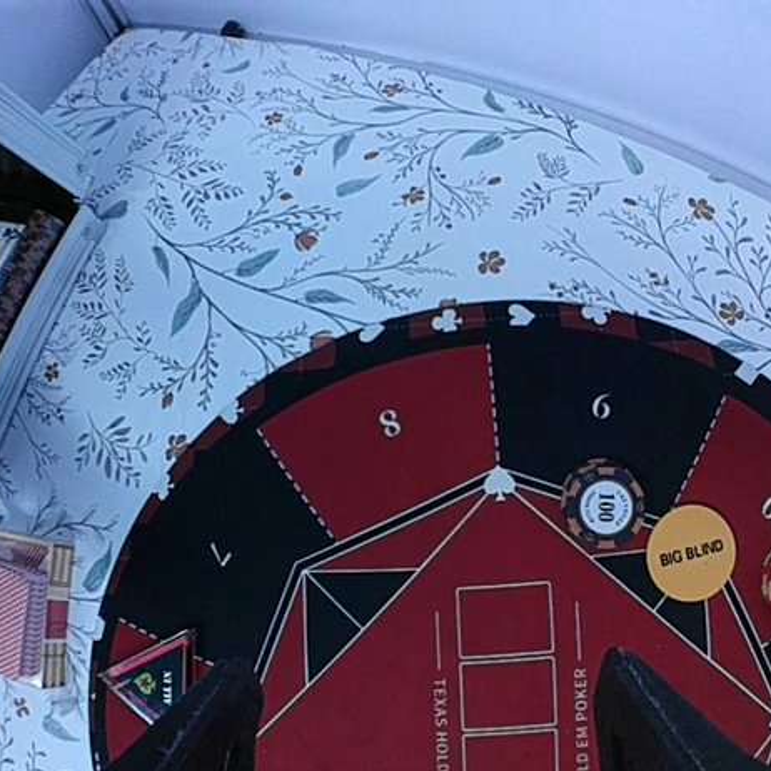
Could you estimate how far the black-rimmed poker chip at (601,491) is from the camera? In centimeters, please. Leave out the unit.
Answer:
26.3
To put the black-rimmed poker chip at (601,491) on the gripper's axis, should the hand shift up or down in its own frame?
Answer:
down
